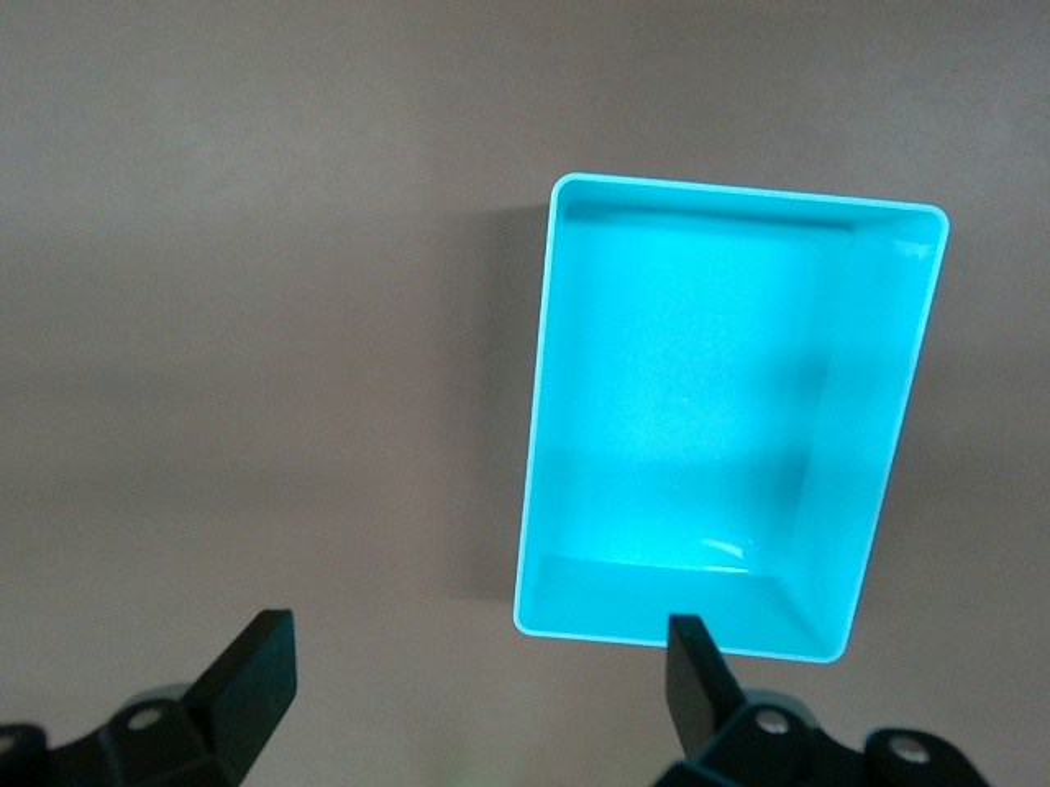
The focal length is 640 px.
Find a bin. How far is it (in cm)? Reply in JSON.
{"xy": [689, 376], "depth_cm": 45.5}
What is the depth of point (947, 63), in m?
0.390
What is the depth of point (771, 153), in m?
0.408
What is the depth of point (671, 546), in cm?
49.1
